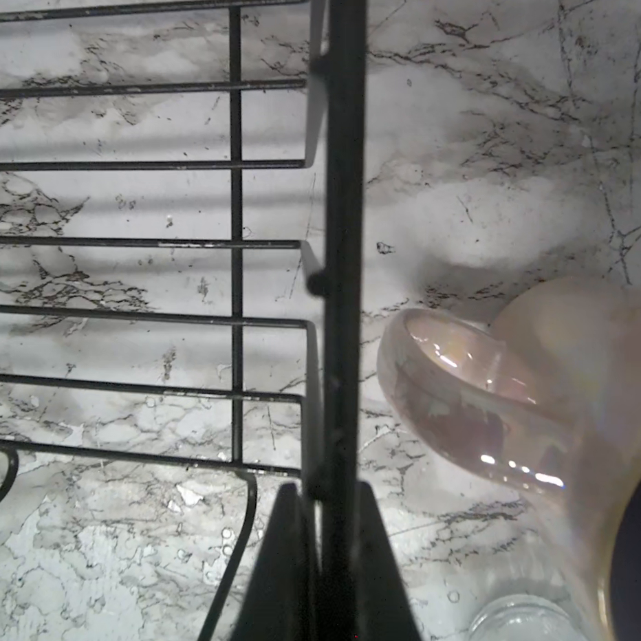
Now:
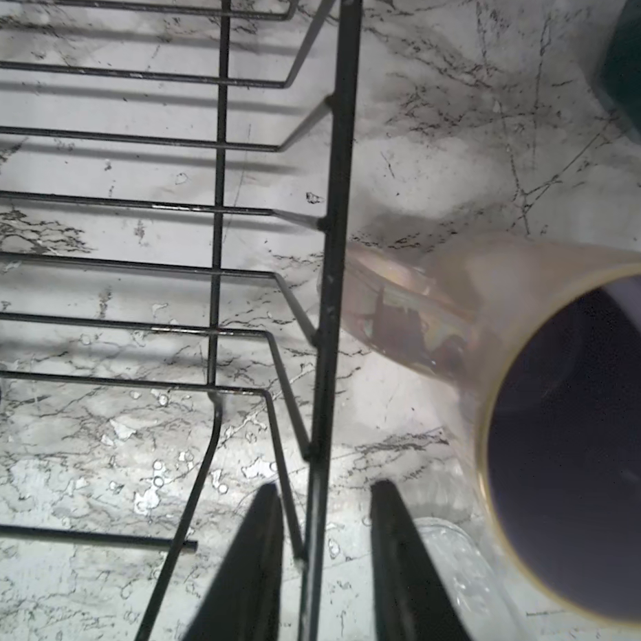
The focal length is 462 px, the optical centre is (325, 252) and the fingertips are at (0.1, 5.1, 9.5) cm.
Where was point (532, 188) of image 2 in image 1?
[630, 228]
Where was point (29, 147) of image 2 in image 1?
[91, 206]
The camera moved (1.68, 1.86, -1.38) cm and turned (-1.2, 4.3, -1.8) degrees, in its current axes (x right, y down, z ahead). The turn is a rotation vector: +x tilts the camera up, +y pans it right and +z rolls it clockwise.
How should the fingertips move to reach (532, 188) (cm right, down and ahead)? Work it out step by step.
In image 1: (630, 228)
Lens distortion: small
Without the rotation = (630, 228) rotated by (1.2, -4.3, 1.8) degrees = (583, 228)
Disparity in x = 583 - 532 = 51 px
Pixels from centre = 583 - 325 = 258 px
Depth = (focal length · move right - pixels from centre · move ahead) / disparity = (462 · 1.68 - 258 · (-1.38)) / 51 = (776.16 - (-356.04)) / 51 = 1132.2 / 51 = 22.2 cm
Right of the camera ≈ 10.0 cm
Down from the camera ≈ -2.9 cm
From the fingertips = (right, down, depth) - fingertips = (10.0, -2.9, 22.2) - (0.1, 5.1, 9.5) = (9.9, -8.0, 12.7) cm
Between the fingers? no
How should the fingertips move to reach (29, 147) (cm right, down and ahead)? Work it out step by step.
In image 1: (91, 206)
Lens distortion: small, but non-square pixels can throw off triangulation
Estimated depth ≈ 21.9 cm
Right of the camera ≈ -14.0 cm
Down from the camera ≈ -4.6 cm
From the fingertips = (right, down, depth) - fingertips = (-14.0, -4.6, 21.9) - (0.1, 5.1, 9.5) = (-14.1, -9.7, 12.4) cm
Between the fingers? no
